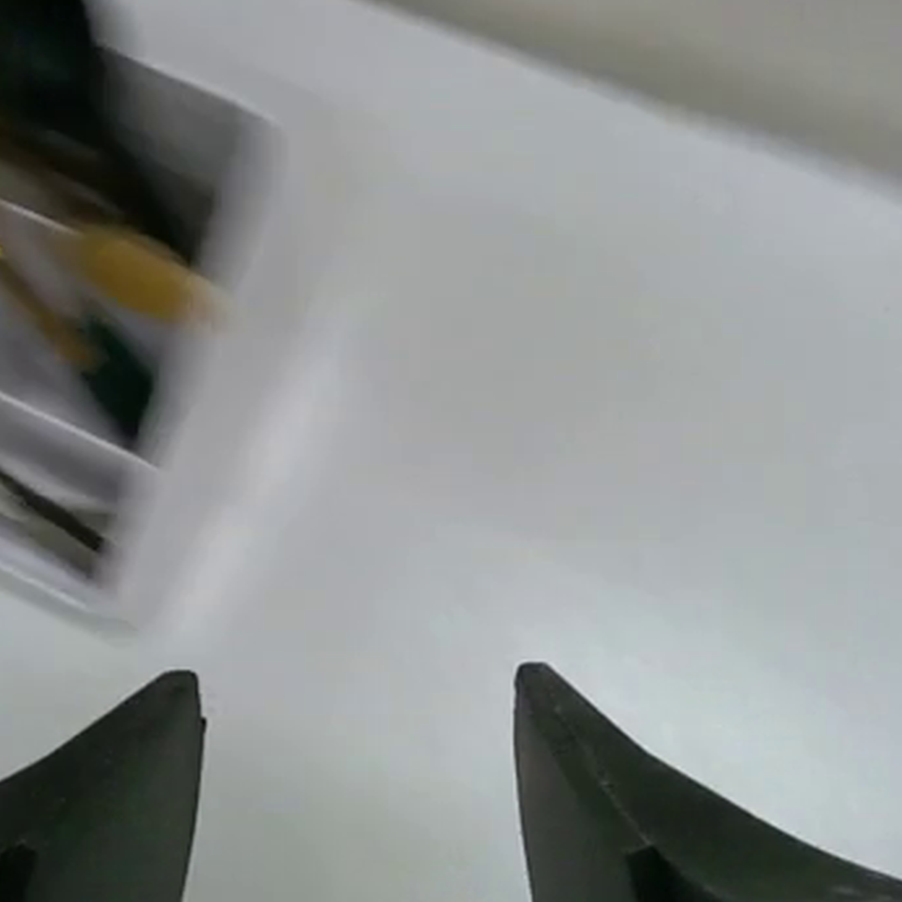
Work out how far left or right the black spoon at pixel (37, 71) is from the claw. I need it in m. left: 0.092 meters
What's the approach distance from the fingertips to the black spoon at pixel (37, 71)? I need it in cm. 20.4 centimeters
